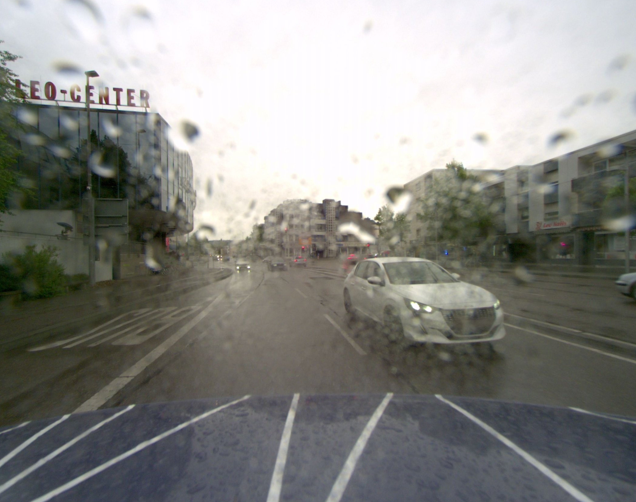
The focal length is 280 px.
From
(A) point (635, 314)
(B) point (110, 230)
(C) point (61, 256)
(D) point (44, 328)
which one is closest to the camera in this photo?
(D) point (44, 328)

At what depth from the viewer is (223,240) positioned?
76368 mm

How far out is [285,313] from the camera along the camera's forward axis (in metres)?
8.05

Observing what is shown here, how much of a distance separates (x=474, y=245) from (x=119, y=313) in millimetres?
44541

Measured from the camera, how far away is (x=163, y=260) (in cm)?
2840

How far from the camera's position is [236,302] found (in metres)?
10.2

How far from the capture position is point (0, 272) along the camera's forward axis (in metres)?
10.2

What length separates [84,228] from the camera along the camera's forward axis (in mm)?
15307

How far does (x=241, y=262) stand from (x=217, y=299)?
24.1m

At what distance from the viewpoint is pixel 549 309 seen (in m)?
7.66

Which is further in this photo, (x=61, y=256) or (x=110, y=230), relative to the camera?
(x=110, y=230)

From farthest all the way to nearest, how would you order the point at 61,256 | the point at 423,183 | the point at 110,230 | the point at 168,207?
the point at 423,183, the point at 168,207, the point at 110,230, the point at 61,256

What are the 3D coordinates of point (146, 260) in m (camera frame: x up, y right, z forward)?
(-0.88, -15.68, 23.95)

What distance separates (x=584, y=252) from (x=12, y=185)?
34.0 meters

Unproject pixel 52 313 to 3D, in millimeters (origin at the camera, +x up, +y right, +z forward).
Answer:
(-2034, -8686, 8323)

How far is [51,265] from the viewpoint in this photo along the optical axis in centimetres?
1148

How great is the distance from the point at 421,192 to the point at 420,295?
48.1 metres

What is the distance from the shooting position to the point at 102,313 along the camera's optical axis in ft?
26.1

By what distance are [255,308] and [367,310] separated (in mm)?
4522

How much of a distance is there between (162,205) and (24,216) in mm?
8534

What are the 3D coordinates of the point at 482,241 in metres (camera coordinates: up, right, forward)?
(1.09, 18.63, 33.12)

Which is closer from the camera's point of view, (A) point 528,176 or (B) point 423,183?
(A) point 528,176
